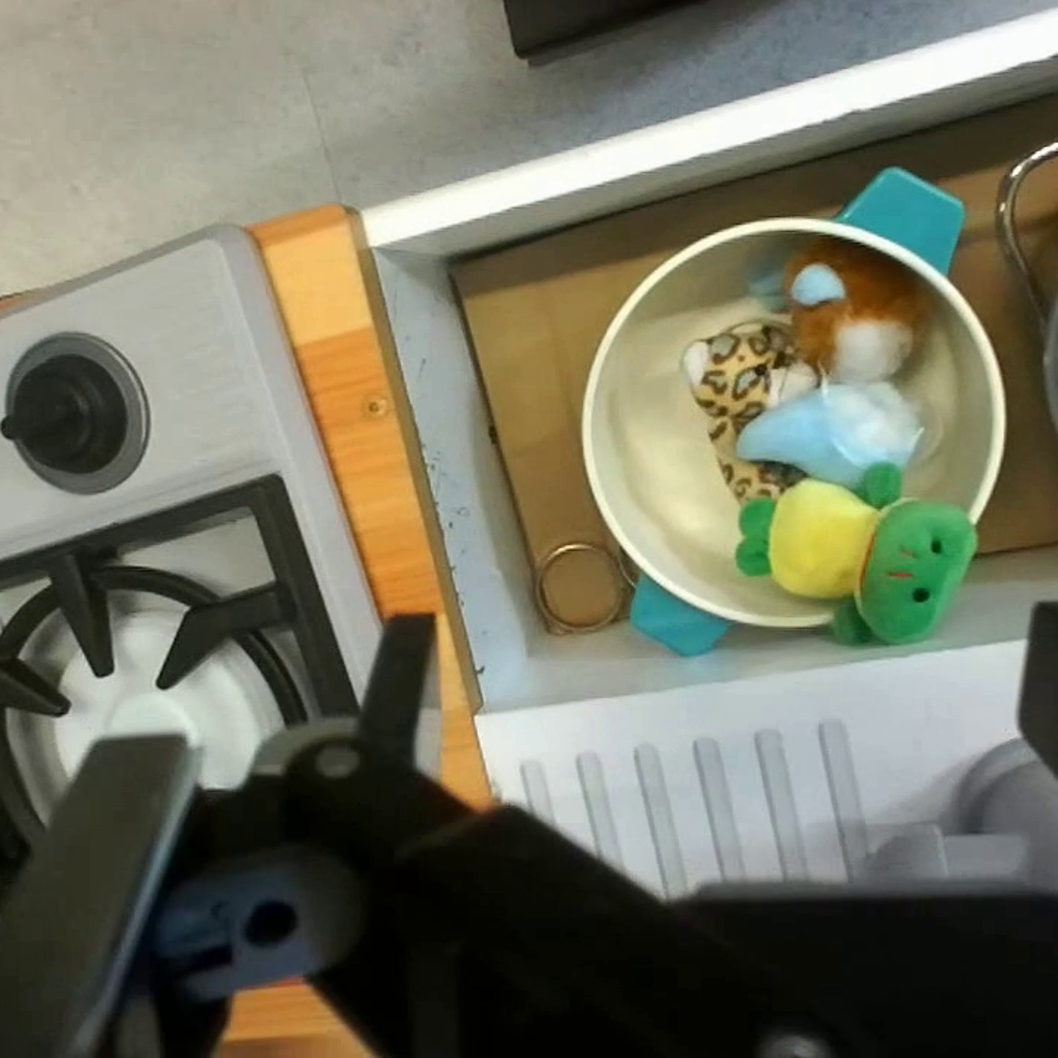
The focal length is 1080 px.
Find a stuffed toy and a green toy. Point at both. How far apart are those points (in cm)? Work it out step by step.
Stuffed toy: at (857, 299), depth ~ 33.1 cm
Green toy: at (870, 548), depth ~ 33.1 cm
Offset in the image plane ~ 7.7 cm
Depth offset = 33.1 - 33.1 = 0.0 cm
Distance = sqrt(offset in the image plane**2 + depth offset**2) = sqrt(7.7**2 + 0.0**2) = 7.7 cm
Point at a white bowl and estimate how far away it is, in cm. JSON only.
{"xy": [660, 494], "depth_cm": 37.0}
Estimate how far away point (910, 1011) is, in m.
0.08
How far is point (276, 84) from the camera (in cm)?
91.9
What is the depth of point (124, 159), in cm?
96.7
